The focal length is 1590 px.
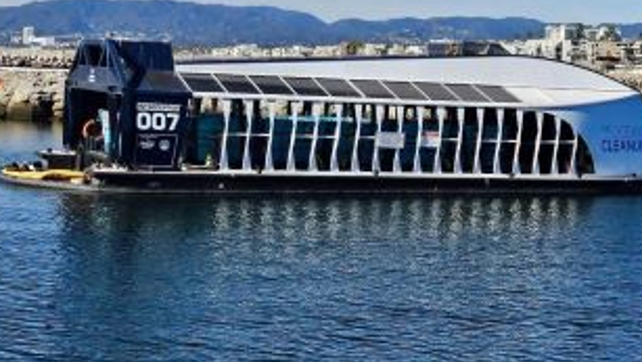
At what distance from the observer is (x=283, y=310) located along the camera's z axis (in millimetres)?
39637

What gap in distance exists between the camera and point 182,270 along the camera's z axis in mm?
45581

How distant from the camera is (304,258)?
158ft

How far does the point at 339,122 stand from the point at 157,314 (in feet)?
90.0

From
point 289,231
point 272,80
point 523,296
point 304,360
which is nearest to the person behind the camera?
point 304,360

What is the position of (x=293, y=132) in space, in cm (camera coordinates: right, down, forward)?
(-110, -196, 6487)

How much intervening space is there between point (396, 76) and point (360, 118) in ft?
13.6

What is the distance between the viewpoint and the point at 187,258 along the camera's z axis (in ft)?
157

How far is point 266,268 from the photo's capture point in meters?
46.2

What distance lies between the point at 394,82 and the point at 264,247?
19879mm

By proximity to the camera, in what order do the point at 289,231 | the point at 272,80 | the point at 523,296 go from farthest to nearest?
the point at 272,80 → the point at 289,231 → the point at 523,296

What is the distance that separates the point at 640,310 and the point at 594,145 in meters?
29.7

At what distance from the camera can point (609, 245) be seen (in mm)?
53097

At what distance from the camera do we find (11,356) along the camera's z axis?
33846 mm

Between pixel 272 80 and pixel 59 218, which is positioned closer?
pixel 59 218

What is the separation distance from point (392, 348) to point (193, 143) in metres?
29.8

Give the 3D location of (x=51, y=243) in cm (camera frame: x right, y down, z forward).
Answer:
(-832, 194, 4977)

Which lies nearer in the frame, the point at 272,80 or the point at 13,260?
the point at 13,260

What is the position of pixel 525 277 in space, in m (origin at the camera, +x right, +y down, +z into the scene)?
(5.99, 2.81, 46.15)

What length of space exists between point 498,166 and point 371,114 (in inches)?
249

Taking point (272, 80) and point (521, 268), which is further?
point (272, 80)

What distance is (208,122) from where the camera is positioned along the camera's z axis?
64.1m

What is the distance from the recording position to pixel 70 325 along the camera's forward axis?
37.6 m
